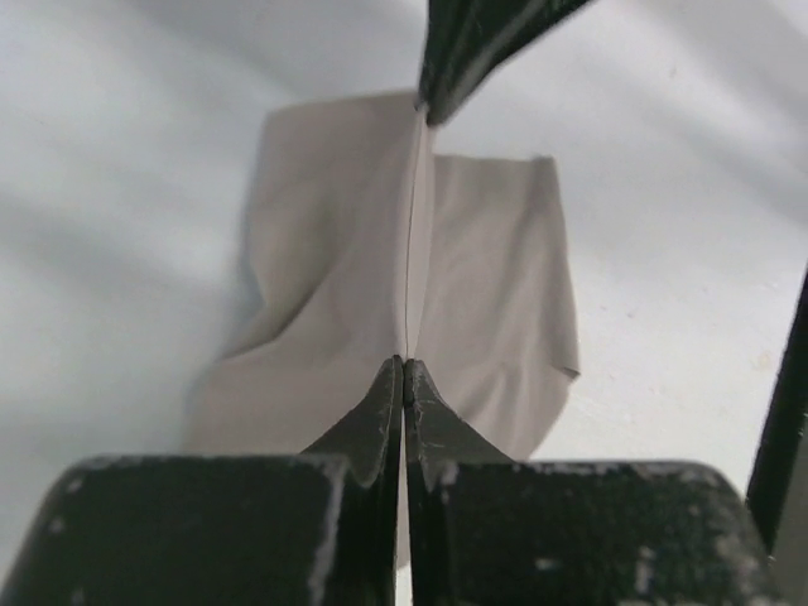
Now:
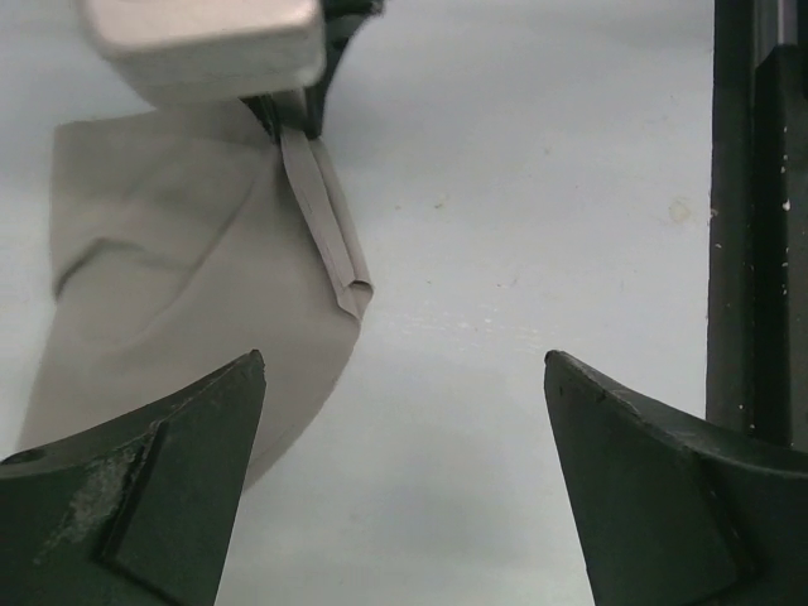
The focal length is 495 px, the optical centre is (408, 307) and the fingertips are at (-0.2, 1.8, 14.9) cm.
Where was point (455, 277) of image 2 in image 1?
[628, 377]
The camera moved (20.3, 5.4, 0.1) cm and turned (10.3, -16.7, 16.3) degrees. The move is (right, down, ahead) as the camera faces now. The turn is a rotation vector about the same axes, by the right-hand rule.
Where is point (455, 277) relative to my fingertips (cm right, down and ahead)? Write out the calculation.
Same point in image 1: (628, 377)
Lens distortion: small
Without the rotation = (628, 377) rotated by (-10.3, 16.7, -16.3) degrees = (874, 389)
Shift in x = 874 - 455 = 419 px
Pixels from centre = 874 - 408 = 466 px
Depth = (focal length · move right - pixels from centre · move ahead) / shift = (495 · 20.3 - 466 · 0.1) / 419 = (10048.5 - 46.6) / 419 = 10001.9 / 419 = 23.9 cm
Right of the camera = (x - centre x) · depth / focal length = (455 - 408) · 23.9 / 495 = 2.3 cm
Down from the camera = (y - centre y) · depth / focal length = (277 - 307) · 23.9 / 495 = -1.4 cm
Offset = (right, down, depth) - fingertips = (2.3, -1.4, 23.9) - (-0.2, 1.8, 14.9) = (2.5, -3.2, 9.0) cm
Would the fingertips close on that exact spot? no
